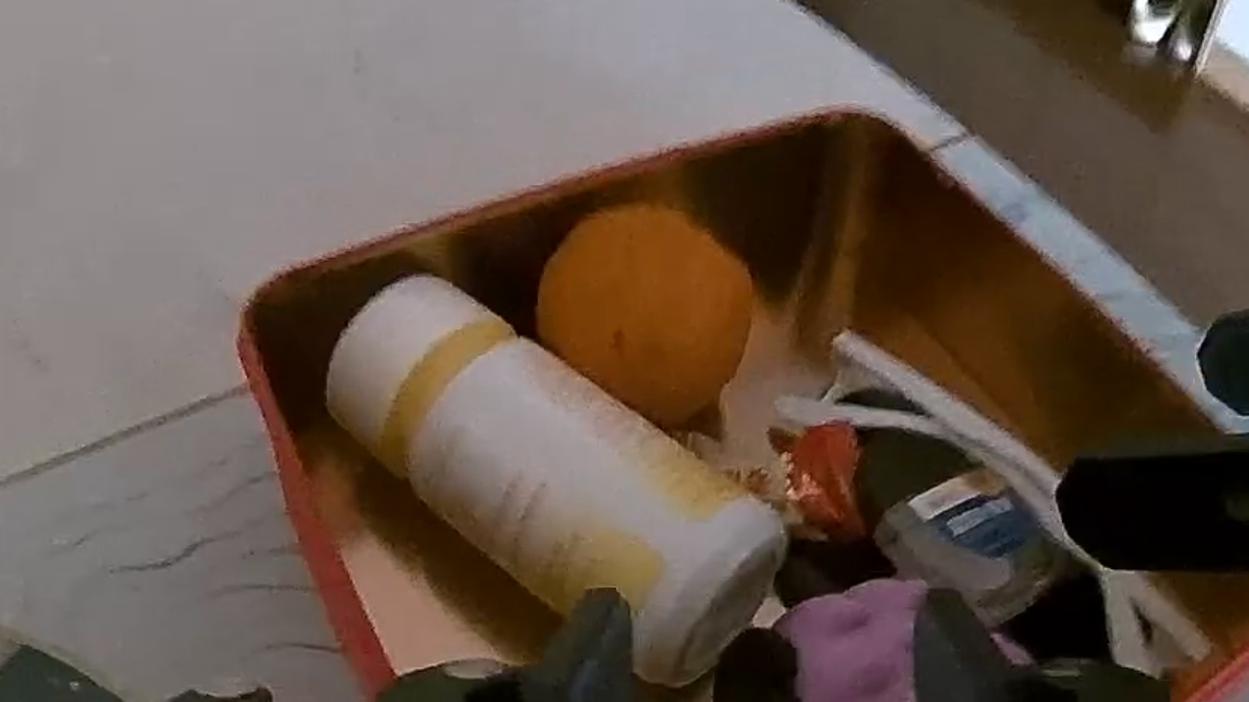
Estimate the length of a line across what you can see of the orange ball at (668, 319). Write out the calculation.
Physical span: about 5.1 cm
Endpoints: (560, 243), (735, 366)
Span in pixels = sqrt((735 - 560)^2 + (366 - 243)^2) = 214 px
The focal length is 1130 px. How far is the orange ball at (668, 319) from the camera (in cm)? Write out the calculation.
Depth = focal length * physical span / span in pixels = 1130 * 5.1 / 214 = 26.9 cm
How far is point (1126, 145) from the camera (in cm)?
182.5
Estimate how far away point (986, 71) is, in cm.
192.7
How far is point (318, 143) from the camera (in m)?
0.373
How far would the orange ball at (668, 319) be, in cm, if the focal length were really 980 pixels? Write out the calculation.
Depth = focal length * physical span / span in pixels = 980 * 5.1 / 214 = 23.4 cm
